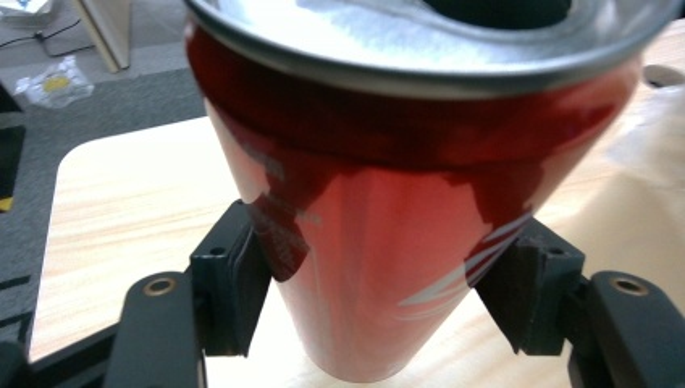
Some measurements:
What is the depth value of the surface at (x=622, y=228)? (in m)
Looks like 0.150 metres.
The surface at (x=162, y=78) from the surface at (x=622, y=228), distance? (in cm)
roughly 151.8 centimetres
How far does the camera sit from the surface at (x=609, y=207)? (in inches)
It's about 6.2 inches away.
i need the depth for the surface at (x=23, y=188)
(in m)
Approximately 1.035 metres.
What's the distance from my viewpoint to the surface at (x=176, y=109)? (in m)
Maybe 1.250 metres.
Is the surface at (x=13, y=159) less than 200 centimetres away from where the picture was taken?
Yes
